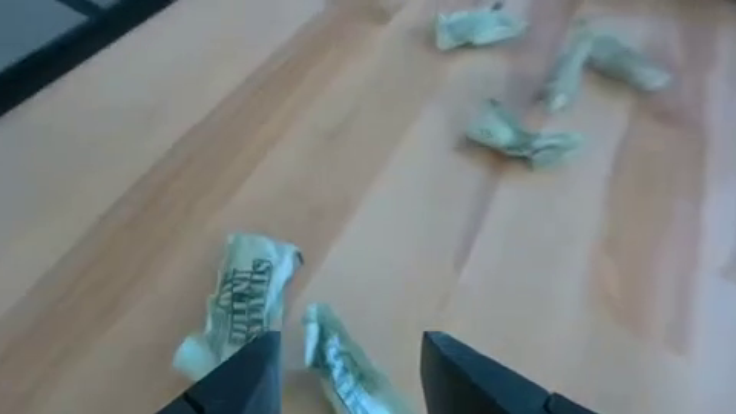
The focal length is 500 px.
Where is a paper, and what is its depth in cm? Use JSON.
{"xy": [262, 259], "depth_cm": 16.3}
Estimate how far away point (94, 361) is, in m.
0.148
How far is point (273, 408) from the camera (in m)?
0.091
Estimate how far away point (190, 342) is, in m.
0.148
